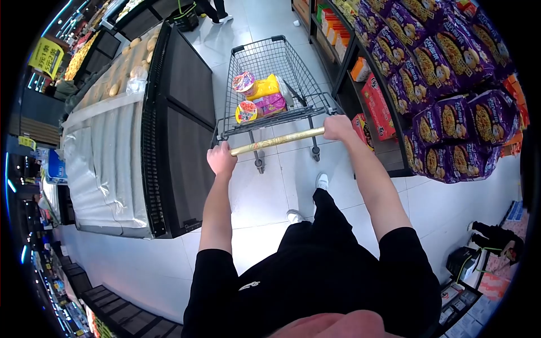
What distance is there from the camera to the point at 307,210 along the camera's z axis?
142.4 cm

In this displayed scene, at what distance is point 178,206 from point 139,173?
28.0cm

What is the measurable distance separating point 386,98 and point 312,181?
3.127 feet

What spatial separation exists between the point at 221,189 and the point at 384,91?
820 millimetres

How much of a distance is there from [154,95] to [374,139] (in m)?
1.314

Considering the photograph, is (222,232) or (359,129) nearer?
(222,232)

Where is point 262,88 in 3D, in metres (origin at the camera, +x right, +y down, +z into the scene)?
(-0.048, -0.475, 0.935)

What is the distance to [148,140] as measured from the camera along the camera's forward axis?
694 mm

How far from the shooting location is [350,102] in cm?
115.0

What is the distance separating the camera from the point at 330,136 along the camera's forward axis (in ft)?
1.672

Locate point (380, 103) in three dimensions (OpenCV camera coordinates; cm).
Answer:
(60.5, -36.0, 75.2)

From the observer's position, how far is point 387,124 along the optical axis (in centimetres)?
75.8

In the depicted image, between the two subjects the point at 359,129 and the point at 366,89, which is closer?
the point at 366,89

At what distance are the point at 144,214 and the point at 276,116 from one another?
77.6 cm

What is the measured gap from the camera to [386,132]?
2.593ft

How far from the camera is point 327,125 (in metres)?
0.519

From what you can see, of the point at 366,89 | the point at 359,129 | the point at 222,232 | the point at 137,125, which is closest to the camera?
the point at 222,232

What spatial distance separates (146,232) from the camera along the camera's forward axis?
64.7 cm

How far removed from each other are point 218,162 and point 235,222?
1020 millimetres

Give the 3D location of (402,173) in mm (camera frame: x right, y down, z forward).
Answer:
(600, 21, 617)

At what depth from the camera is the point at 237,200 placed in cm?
153.3

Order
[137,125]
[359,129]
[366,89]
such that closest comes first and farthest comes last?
[137,125] < [366,89] < [359,129]
